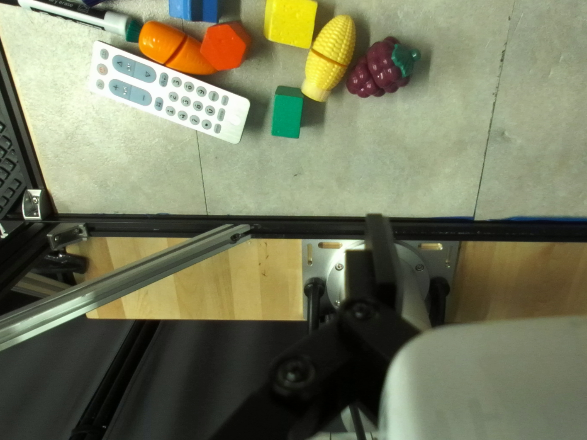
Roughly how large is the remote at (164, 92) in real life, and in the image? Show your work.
Physical size: about 14.9 cm
Edge pixels: (92, 65), (244, 123)
Size in the image = sqrt((244 - 92)^2 + (123 - 65)^2) = 163 px
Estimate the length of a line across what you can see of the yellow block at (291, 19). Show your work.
Physical size: about 4.3 cm
Edge pixels: (265, 16), (314, 23)
Size in the image = sqrt((314 - 265)^2 + (23 - 16)^2) = 49 px
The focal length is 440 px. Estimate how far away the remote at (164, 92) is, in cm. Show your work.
Depth = focal length * physical size / size in the image = 440 * 14.9 / 163 = 40.2 cm
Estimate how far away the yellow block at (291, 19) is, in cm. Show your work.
Depth = focal length * physical size / size in the image = 440 * 4.3 / 49 = 38.6 cm
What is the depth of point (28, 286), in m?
0.515
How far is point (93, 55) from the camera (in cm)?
40.9
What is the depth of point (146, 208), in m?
0.506
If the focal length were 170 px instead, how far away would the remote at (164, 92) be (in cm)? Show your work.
Depth = focal length * physical size / size in the image = 170 * 14.9 / 163 = 15.5 cm
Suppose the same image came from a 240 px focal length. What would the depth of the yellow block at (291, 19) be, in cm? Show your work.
Depth = focal length * physical size / size in the image = 240 * 4.3 / 49 = 21.1 cm
